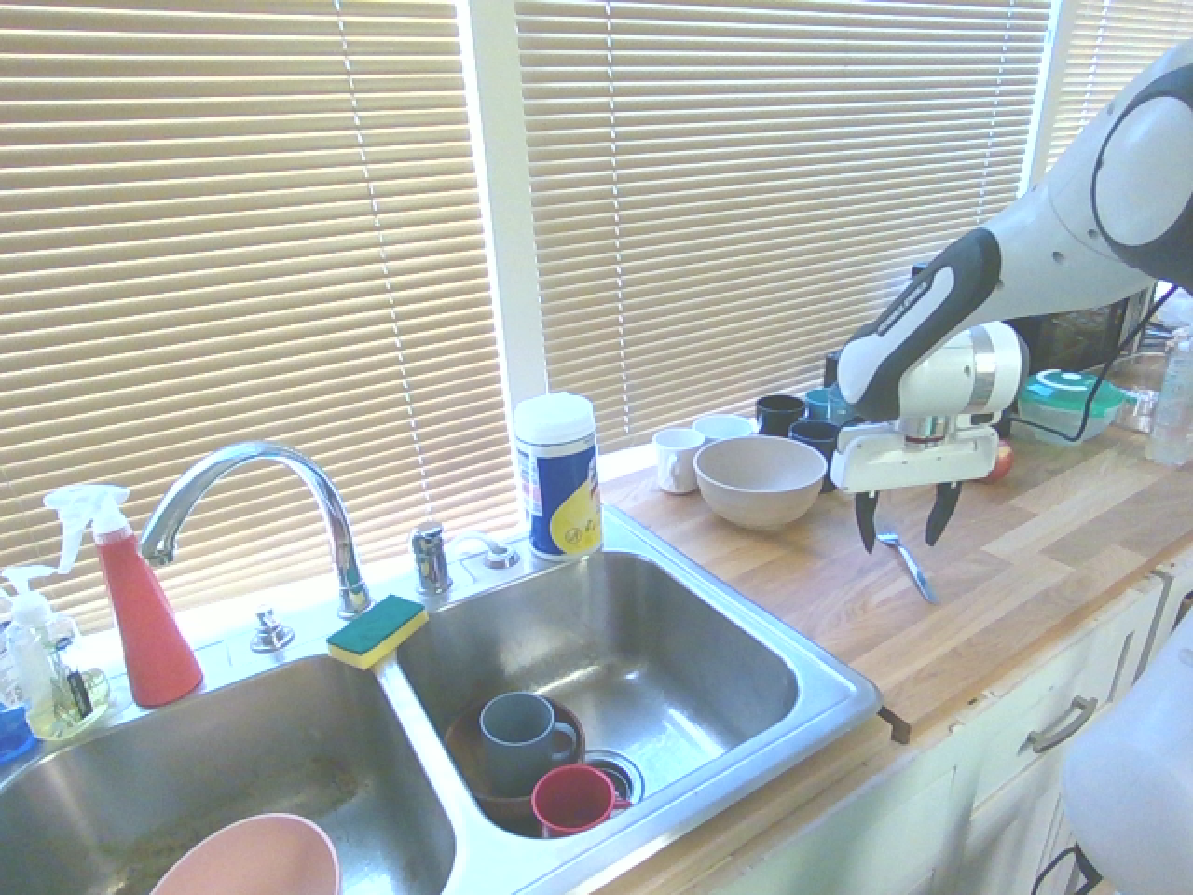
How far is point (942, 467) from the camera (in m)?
0.88
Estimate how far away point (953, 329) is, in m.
0.61
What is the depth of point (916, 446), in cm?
85.5
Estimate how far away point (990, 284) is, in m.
0.56
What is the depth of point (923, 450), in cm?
87.3
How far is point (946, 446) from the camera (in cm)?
87.5
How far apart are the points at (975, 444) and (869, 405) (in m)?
0.24
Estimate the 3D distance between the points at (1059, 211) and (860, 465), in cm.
40.5
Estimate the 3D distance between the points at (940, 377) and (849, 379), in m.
0.08
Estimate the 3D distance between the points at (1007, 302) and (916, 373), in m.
0.14
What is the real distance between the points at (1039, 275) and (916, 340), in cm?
11.5
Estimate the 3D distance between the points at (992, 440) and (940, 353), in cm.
22.8
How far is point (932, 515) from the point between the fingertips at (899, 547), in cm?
5.8
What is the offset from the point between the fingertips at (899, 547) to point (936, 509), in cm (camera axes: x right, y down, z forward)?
3.8, -5.0, -2.2
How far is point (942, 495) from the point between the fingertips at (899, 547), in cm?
8.8
